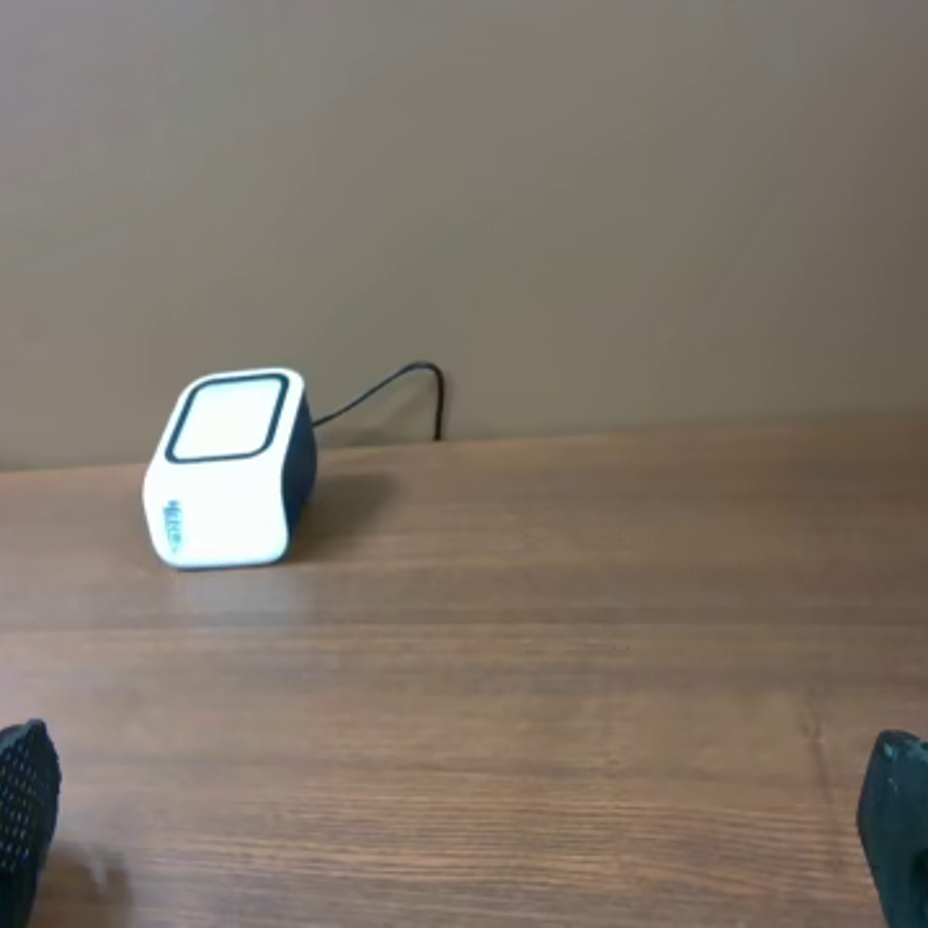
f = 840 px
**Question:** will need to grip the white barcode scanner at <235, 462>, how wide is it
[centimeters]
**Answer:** 10.3 centimeters.

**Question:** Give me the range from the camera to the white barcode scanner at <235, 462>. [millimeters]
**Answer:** 505 millimeters.

